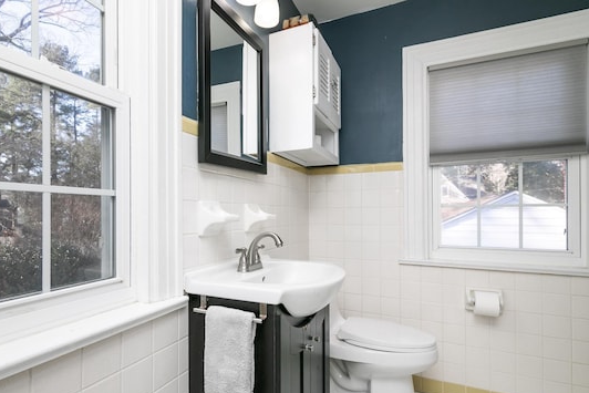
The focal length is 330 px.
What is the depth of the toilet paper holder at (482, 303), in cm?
192.9
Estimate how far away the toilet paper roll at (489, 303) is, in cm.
186.4
